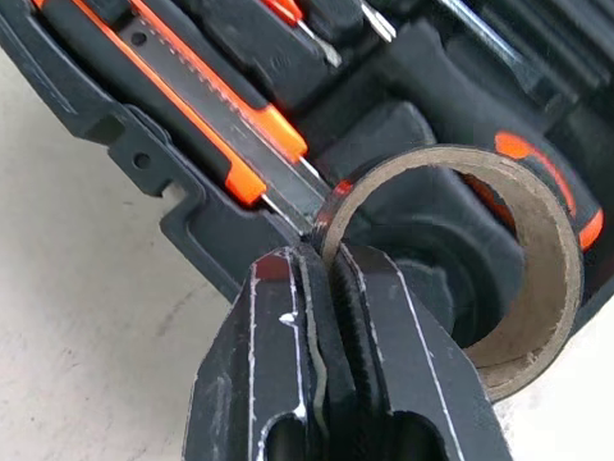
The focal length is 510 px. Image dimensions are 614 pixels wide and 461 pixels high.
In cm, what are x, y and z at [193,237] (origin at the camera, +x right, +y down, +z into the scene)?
(-3.5, 0.2, 15.3)

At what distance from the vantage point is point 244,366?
0.061 metres

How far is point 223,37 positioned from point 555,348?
12.9 cm

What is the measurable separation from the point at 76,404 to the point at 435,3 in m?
0.186

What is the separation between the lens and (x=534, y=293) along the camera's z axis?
0.106 m

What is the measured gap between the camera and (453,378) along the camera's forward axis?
2.47 inches

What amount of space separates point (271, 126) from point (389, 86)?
44 millimetres

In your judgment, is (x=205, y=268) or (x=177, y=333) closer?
(x=205, y=268)

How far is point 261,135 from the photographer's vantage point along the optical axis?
160 mm

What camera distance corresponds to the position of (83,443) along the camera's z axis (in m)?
0.169

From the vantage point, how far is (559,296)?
3.87 inches

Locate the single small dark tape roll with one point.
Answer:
(499, 269)

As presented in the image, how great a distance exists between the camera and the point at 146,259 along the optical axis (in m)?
0.175

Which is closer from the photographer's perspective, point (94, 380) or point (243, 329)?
point (243, 329)

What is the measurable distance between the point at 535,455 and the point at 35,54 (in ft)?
0.710

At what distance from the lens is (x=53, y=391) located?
169 mm

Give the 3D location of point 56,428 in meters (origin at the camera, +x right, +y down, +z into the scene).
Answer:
(-0.086, 0.068, 0.168)

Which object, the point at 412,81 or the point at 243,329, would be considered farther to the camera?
the point at 412,81
